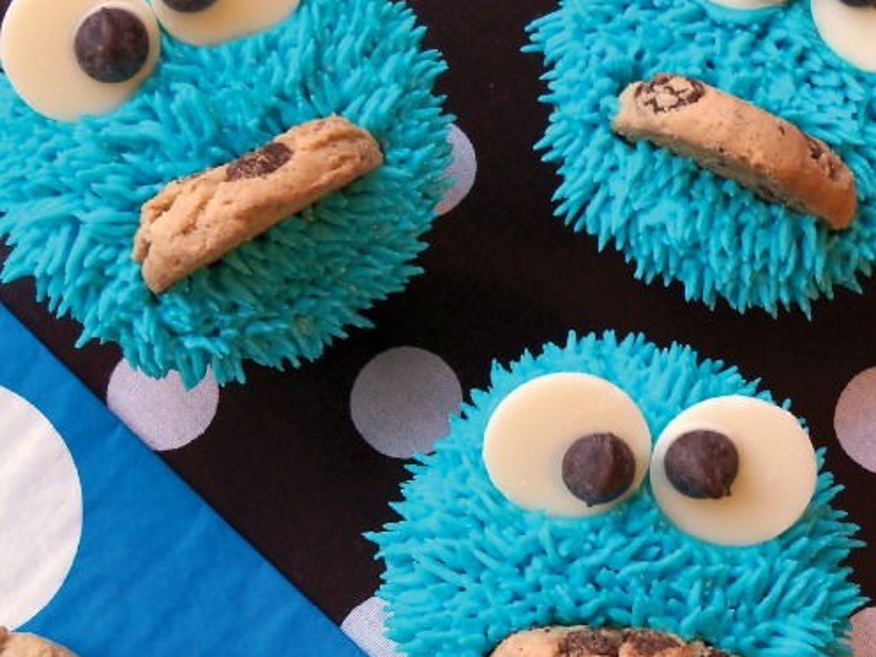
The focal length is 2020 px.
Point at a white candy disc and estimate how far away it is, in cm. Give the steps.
Position in the image: (553, 433)
Edge pixels: (488, 472), (634, 403)
Apparent size = sqrt((634 - 488)^2 + (472 - 403)^2) = 161 px
Real size: about 2.6 cm
Distance from the camera = focal length * real size / apparent size = 2020 * 2.6 / 161 = 32.6 cm
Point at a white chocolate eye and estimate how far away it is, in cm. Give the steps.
Position in the image: (756, 475)
Edge pixels: (663, 511), (808, 438)
Apparent size = sqrt((808 - 663)^2 + (511 - 438)^2) = 162 px
Real size: about 2.6 cm
Distance from the camera = focal length * real size / apparent size = 2020 * 2.6 / 162 = 32.4 cm
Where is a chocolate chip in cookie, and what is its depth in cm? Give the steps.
Position in the image: (258, 161)
Edge pixels: (226, 175), (292, 149)
Apparent size = sqrt((292 - 226)^2 + (175 - 149)^2) = 71 px
Real size: about 1.1 cm
Distance from the camera = focal length * real size / apparent size = 2020 * 1.1 / 71 = 31.3 cm
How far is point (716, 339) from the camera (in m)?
0.404
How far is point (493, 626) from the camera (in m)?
0.327
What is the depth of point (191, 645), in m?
0.397
